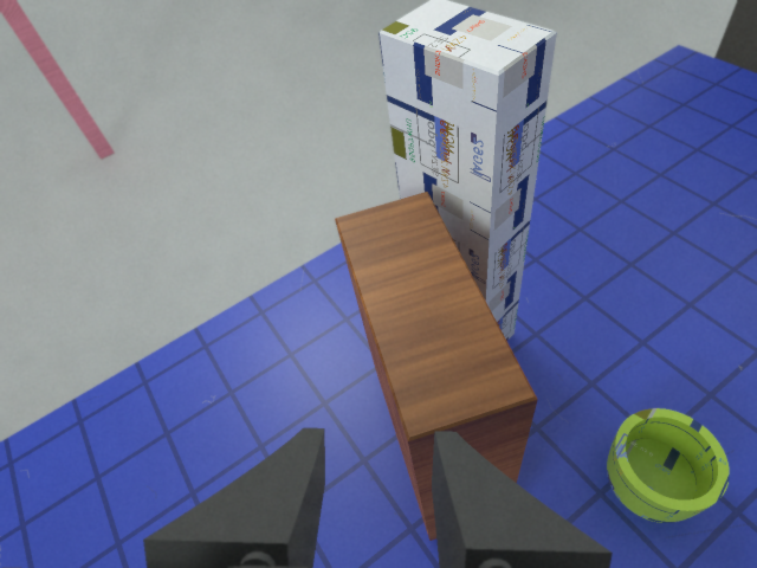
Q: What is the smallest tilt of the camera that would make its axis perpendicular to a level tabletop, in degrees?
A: 39 deg
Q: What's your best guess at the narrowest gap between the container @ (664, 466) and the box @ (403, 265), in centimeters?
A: 4.9 cm
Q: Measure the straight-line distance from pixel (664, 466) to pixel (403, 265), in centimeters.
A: 16.8 cm
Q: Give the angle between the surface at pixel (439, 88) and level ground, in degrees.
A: 90 deg
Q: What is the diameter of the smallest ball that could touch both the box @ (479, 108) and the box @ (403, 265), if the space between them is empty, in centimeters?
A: 0.6 cm
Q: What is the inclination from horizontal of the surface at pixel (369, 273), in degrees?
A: 0 deg
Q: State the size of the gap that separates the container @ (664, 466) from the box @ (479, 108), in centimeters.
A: 7.4 cm
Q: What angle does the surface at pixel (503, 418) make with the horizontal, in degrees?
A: 90 deg
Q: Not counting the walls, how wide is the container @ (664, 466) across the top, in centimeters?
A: 3.7 cm
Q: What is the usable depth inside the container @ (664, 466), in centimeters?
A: 2.3 cm
